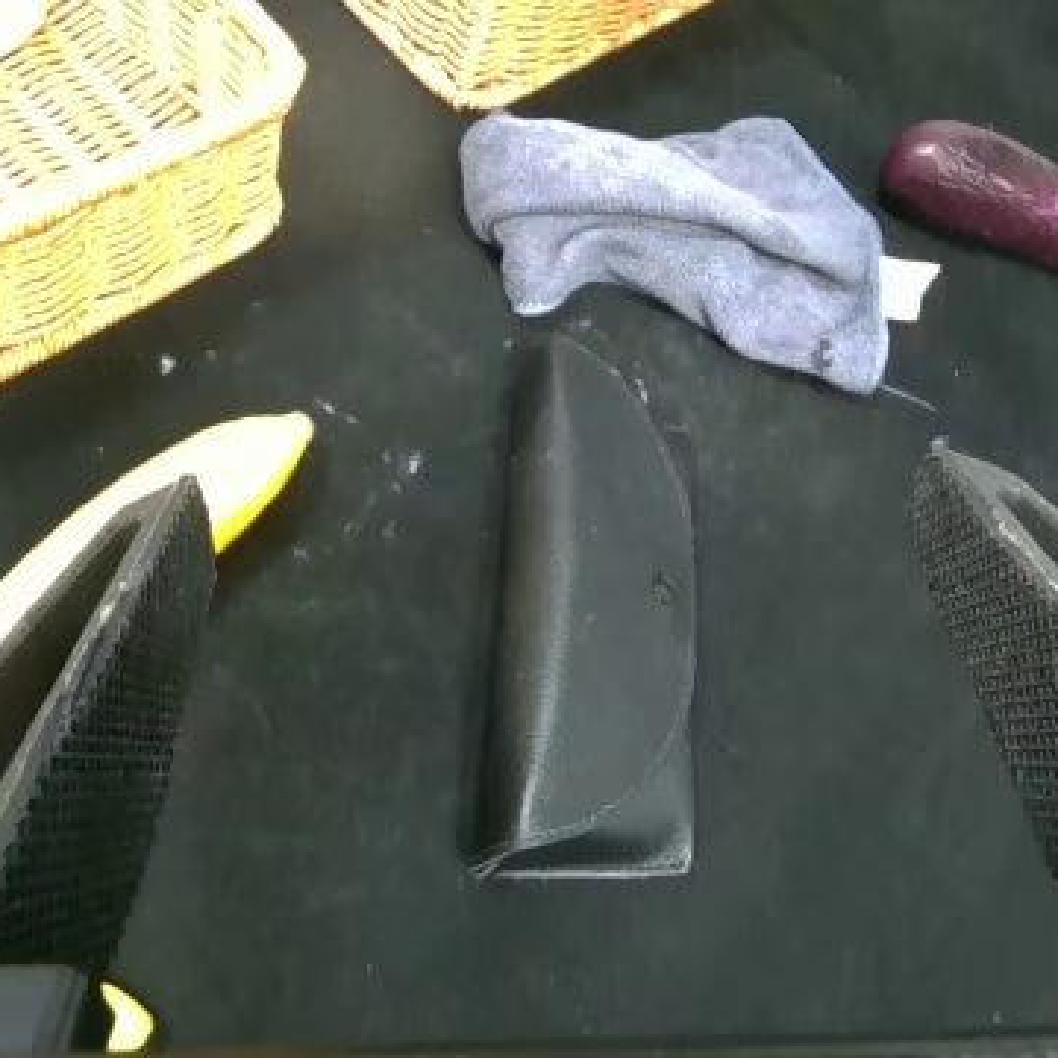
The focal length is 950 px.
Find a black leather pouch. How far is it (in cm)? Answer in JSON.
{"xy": [583, 818], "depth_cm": 26.2}
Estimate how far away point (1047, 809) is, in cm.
9.6
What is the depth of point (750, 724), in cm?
32.5
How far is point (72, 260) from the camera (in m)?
0.291
